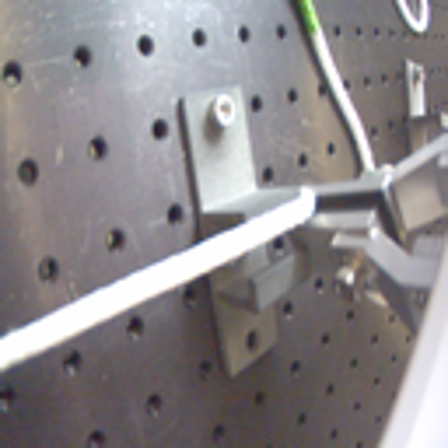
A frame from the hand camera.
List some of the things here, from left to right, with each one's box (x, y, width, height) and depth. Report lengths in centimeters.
1. grey metal bracket: [182, 88, 122, 286]; 12.7 cm
2. metal bolt: [210, 94, 24, 36]; 14.0 cm
3. green and white cable: [298, 0, 76, 172]; 18.9 cm

